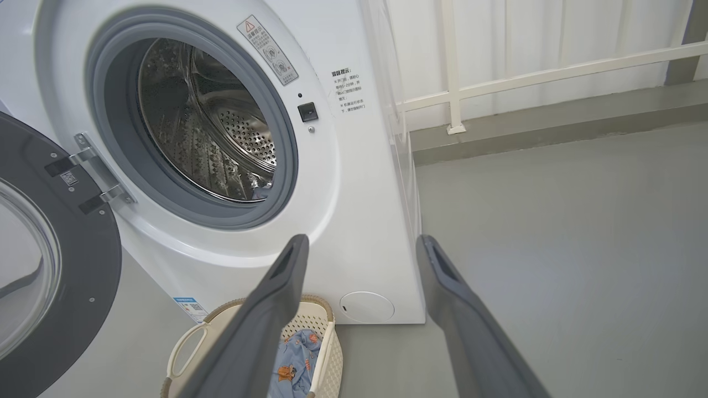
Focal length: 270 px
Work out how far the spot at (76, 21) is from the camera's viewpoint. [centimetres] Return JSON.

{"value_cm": 31.8}

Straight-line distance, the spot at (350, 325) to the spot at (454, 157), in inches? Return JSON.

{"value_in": 29.8}

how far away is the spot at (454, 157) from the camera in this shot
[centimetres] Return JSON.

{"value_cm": 105.5}

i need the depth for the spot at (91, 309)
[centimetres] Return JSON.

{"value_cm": 42.2}

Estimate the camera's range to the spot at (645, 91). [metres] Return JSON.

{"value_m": 1.041}

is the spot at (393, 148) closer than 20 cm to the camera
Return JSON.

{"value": false}

